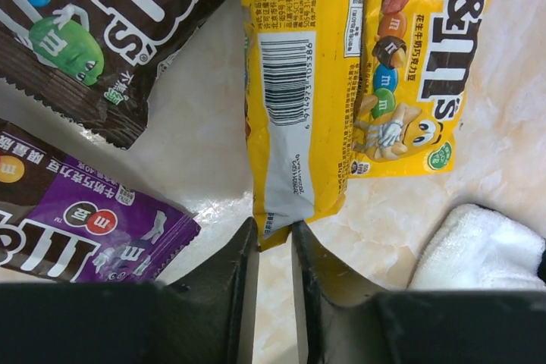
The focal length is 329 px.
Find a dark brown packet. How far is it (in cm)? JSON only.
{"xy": [78, 45], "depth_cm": 10.4}
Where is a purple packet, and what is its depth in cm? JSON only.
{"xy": [63, 220], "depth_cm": 12.2}
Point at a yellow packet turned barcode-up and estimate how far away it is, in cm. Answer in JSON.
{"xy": [293, 106], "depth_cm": 11.3}
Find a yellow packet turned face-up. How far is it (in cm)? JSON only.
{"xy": [412, 76], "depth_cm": 13.9}
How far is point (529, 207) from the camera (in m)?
0.23
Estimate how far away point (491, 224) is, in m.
0.20
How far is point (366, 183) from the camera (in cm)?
18.3
